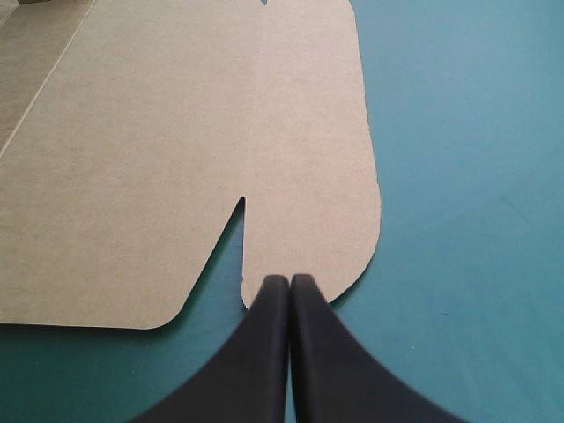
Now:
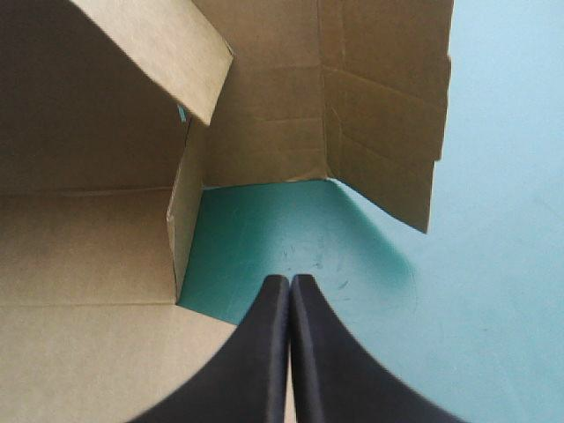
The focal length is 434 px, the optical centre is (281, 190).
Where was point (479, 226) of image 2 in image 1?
[446, 217]
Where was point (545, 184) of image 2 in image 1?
[511, 185]
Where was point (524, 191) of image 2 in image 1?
[490, 190]
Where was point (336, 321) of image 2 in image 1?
on the gripper
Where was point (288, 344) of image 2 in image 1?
on the gripper
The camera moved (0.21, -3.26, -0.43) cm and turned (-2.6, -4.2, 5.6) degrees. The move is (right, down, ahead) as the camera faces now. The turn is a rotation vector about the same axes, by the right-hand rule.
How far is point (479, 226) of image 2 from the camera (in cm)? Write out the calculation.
Same point in image 1: (446, 217)
Lens distortion: small
With the camera's turn undone = (446, 217) rotated by (2.6, 4.2, -5.6) degrees = (484, 180)
Disparity in y = 180 - 226 = -46 px
Pixels from centre = 180 - 190 = -10 px
Depth = (focal length * move down - pixels from centre * move ahead) / disparity = (434 * (-3.26) - (-10) * (-0.43)) / (-46) = (-1414.84 - 4.3) / (-46) = -1419.14 / (-46) = 30.9 cm
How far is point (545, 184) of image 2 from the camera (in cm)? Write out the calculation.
Same point in image 1: (511, 185)
Lens distortion: small
With the camera's turn undone = (511, 185) rotated by (2.6, 4.2, -5.6) degrees = (551, 140)
Disparity in y = 140 - 184 = -44 px
Pixels from centre = 140 - 190 = -50 px
Depth = (focal length * move down - pixels from centre * move ahead) / disparity = (434 * (-3.26) - (-50) * (-0.43)) / (-44) = (-1414.84 - 21.5) / (-44) = -1436.34 / (-44) = 32.6 cm
